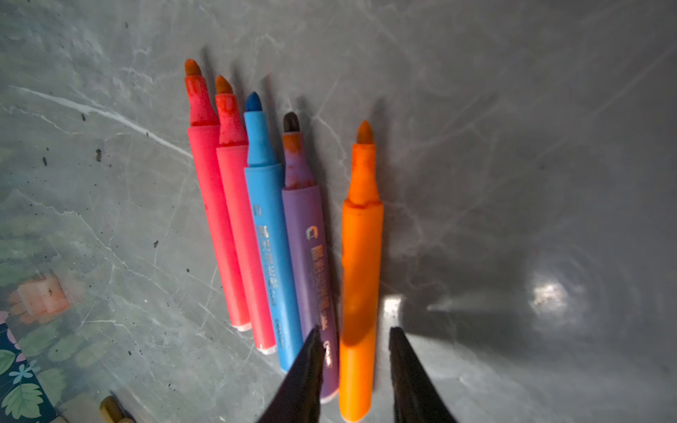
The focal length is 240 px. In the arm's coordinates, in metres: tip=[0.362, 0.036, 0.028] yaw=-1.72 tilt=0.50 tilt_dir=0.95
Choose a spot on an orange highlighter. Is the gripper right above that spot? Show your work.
Orange highlighter: at (363, 206)
Spot straight below the gripper: (353, 336)
Error right in the image ≈ 0.003 m
Error up in the image ≈ 0.052 m
Image right, in the arm's axes = (cos(yaw), sin(yaw)) = (cos(-1.72), sin(-1.72)) = (-0.149, -0.989)
Image up, in the arm's axes = (-sin(yaw), cos(yaw)) = (0.989, -0.149)
Move = error right × image right + error up × image up = 0.003 × (-0.149, -0.989) + 0.052 × (0.989, -0.149) = (0.051, -0.011) m
Target = tip + move = (0.362, 0.036) + (0.051, -0.011) = (0.413, 0.025) m
Length of the move = √(0.051² + (-0.011)²) = 0.052 m
Lined up (within 0.02 m)? 0.052 ≥ 0.02, so no
